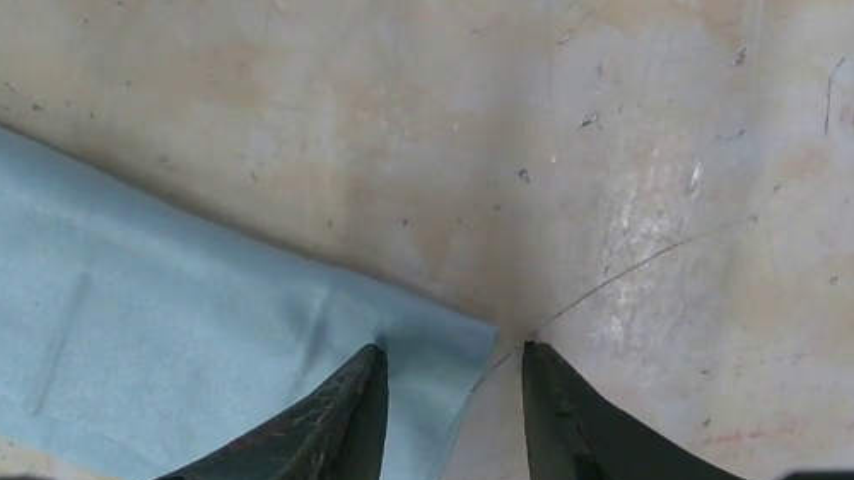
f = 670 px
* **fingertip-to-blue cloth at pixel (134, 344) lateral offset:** 2.8 inches to the left
